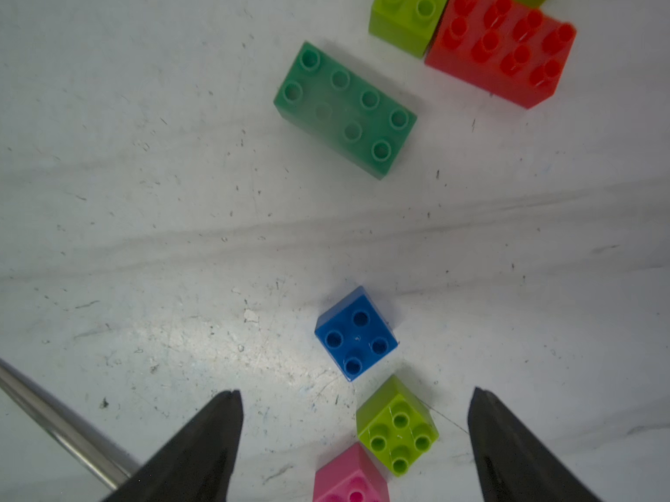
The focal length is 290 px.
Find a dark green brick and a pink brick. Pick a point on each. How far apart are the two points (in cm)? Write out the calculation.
Dark green brick: at (343, 109), depth ≈ 14.1 cm
Pink brick: at (350, 476), depth ≈ 15.8 cm
Difference in the image plane ≈ 17.8 cm
Depth difference = 15.8 - 14.1 = 1.7 cm
Straight-line distance = √(difference in the image plane² + depth difference²) = √(17.8² + 1.7²) = 17.9 cm
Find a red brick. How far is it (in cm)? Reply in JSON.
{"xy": [502, 43], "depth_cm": 14.2}
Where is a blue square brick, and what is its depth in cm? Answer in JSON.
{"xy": [356, 335], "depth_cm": 15.0}
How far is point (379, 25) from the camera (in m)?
0.149
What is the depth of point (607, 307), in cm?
17.3
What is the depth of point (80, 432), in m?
0.168
